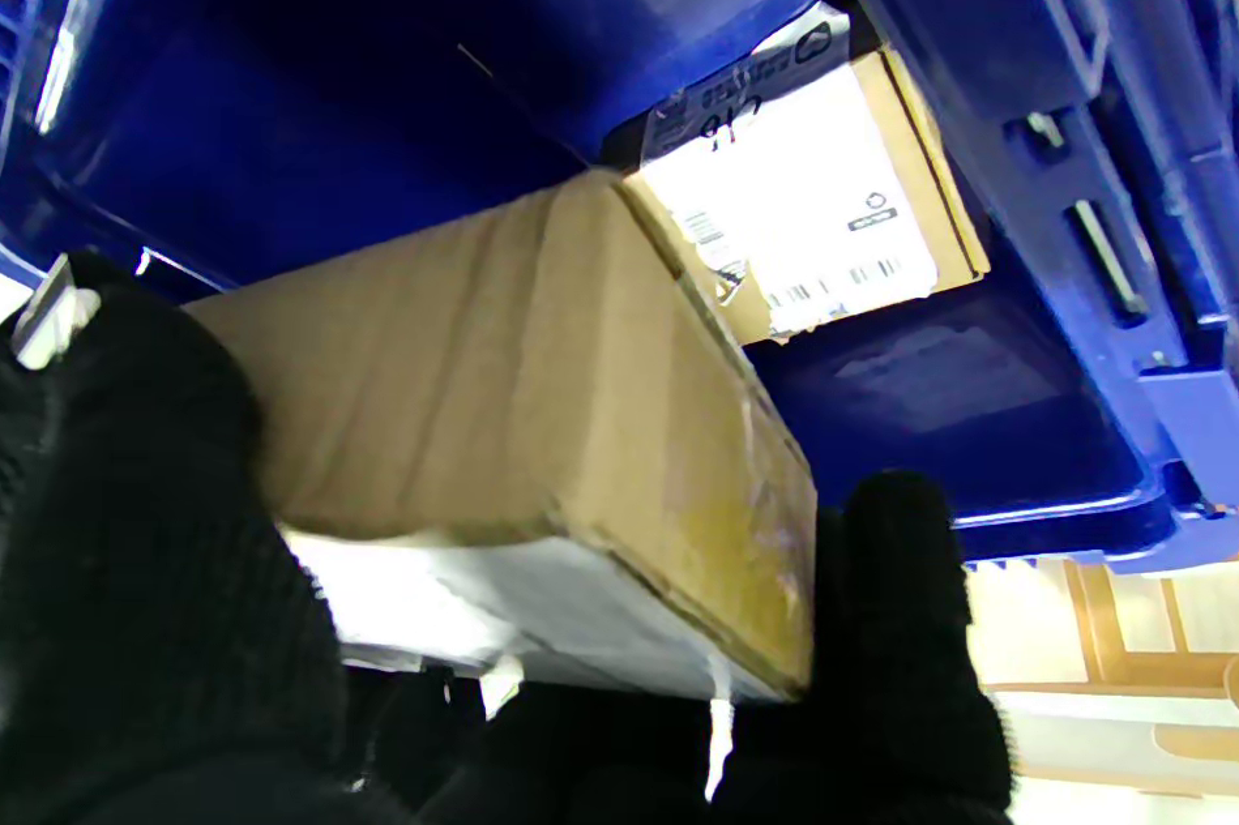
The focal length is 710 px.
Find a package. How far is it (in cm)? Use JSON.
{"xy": [782, 162], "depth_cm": 23.8}
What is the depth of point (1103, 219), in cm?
10.7
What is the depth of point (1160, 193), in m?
0.111
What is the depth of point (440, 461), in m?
0.069
